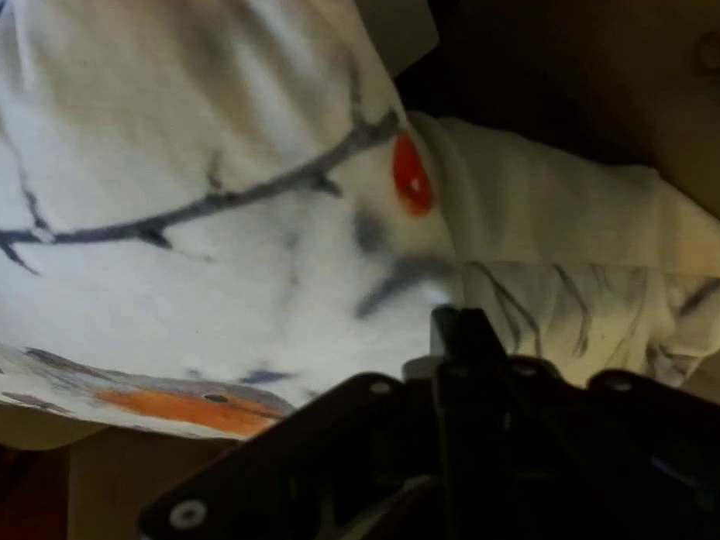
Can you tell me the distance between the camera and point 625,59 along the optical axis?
13.21 inches

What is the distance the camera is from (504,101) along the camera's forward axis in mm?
439

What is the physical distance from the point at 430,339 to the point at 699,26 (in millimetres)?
238

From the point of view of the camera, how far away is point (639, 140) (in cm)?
36.6

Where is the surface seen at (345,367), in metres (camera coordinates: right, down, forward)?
(-0.005, 0.034, 0.194)

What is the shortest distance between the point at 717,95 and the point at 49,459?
88.7cm

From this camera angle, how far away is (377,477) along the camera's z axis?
0.402 feet

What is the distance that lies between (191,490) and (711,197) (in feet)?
1.189

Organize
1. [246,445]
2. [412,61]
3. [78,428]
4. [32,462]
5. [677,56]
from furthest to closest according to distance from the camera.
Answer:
[32,462] > [78,428] > [412,61] > [677,56] > [246,445]

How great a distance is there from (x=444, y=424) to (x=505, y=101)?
0.384 meters

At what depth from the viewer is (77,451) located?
690 mm

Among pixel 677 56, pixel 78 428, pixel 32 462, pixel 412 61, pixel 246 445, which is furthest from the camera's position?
pixel 32 462

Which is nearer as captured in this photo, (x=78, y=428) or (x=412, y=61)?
(x=412, y=61)

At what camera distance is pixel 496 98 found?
443mm

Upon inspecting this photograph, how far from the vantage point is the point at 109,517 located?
0.624 metres

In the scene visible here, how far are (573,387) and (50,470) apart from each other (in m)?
0.897

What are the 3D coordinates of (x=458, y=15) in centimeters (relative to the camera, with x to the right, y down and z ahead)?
(7.2, -18.6, 41.9)

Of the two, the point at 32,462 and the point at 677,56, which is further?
the point at 32,462

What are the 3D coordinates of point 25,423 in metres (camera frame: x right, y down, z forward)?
(-0.360, 0.165, 0.611)

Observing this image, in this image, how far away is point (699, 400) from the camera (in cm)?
11.4

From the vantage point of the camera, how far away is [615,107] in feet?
1.192

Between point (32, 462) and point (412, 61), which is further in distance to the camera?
point (32, 462)

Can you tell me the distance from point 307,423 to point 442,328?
0.059m
